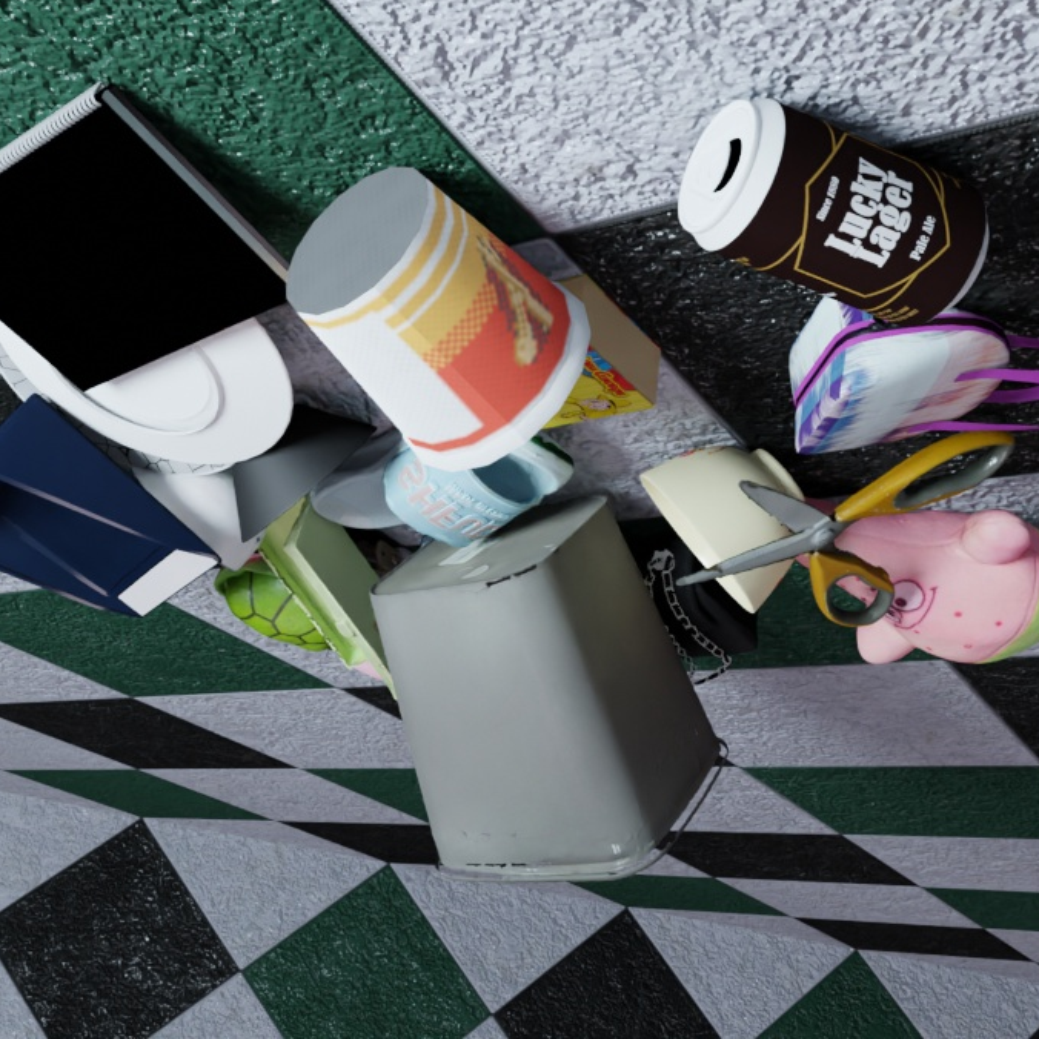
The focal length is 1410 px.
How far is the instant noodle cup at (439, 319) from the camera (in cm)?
74.4
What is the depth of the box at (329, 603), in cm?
114.9
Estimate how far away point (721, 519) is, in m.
0.90
